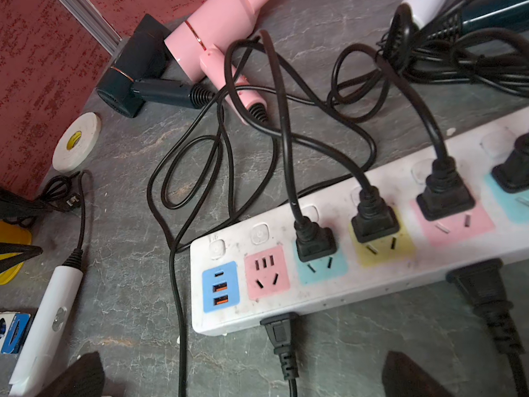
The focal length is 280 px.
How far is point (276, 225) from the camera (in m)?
0.23
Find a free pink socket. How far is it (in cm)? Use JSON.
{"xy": [265, 264], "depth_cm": 22.1}
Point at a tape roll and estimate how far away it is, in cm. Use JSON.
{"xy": [78, 140], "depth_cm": 55.0}
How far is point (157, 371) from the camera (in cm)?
26.4
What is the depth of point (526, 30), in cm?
22.4
